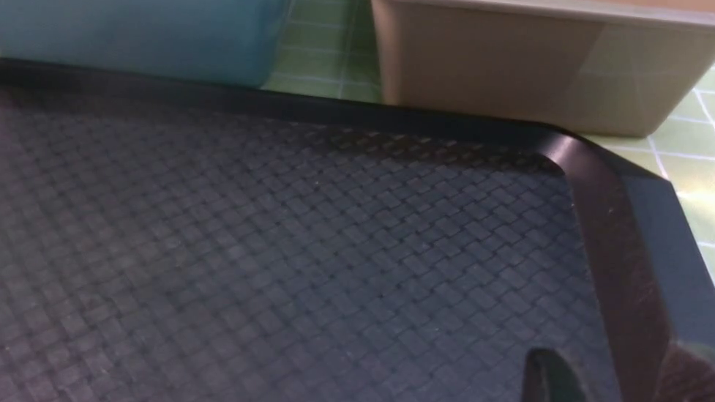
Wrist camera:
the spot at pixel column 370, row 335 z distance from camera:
0.277 meters
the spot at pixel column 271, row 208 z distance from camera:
0.332 meters
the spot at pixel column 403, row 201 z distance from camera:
0.343 meters
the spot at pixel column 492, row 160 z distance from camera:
0.374 meters
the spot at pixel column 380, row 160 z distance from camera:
0.367 meters
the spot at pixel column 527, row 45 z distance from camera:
0.344 meters
